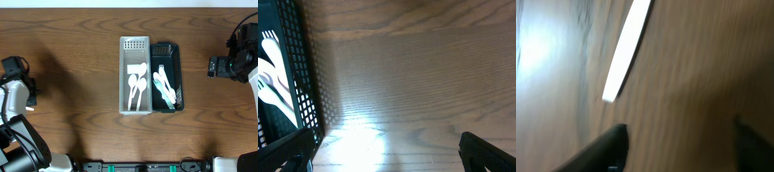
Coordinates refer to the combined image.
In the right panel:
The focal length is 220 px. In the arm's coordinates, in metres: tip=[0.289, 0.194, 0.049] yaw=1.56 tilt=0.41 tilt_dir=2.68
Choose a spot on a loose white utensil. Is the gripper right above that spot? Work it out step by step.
Loose white utensil: pixel (633, 27)
Going straight down, the gripper lands at: (660, 97)
Offset right in the picture ≈ -0.018 m
Offset up in the picture ≈ 0.050 m
Picture right, in the arm's axes = (cos(yaw), sin(yaw)) = (cos(1.56), sin(1.56)) = (0.011, 1.000)
Picture up, in the arm's axes = (-sin(yaw), cos(yaw)) = (-1.000, 0.011)
Move = offset right × picture right + offset up × picture up = -0.018 × (0.011, 1.000) + 0.050 × (-1.000, 0.011) = (-0.050, -0.017) m
Target = tip + move = (0.289, 0.194) + (-0.050, -0.017) = (0.239, 0.177) m
Distance to move = √((-0.050)² + (-0.017)²) = 0.053 m
Lined up (within 0.02 m)? 0.053 ≥ 0.02, so no
